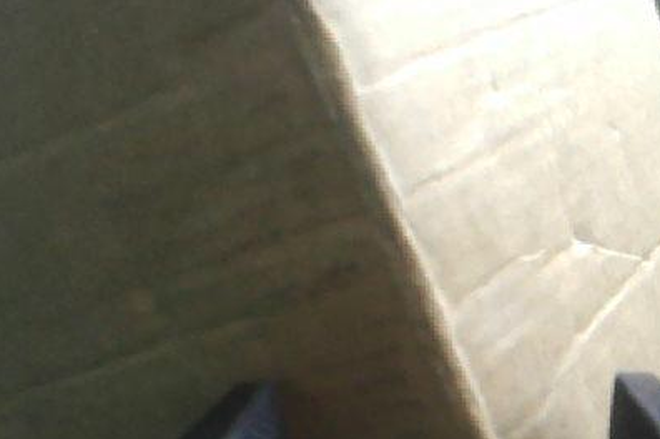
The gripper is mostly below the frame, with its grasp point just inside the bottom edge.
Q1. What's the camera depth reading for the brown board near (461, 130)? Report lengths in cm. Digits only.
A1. 12.3

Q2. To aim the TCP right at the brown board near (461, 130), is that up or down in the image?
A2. up

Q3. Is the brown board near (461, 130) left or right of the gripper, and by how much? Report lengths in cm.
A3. 0.2 to the right

